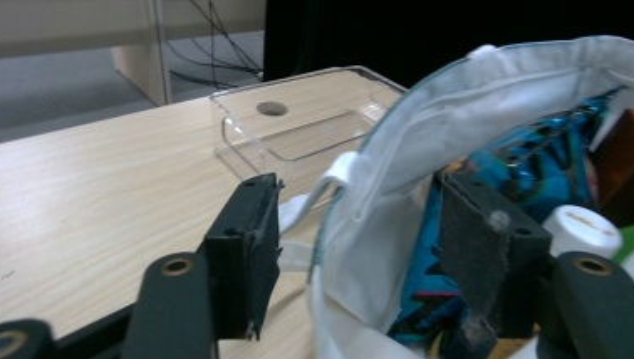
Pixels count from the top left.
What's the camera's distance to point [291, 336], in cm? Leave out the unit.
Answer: 28.2
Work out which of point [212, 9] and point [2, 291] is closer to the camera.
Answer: point [2, 291]
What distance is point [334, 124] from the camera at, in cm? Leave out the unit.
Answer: 56.1
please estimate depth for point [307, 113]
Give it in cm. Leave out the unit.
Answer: 58.2
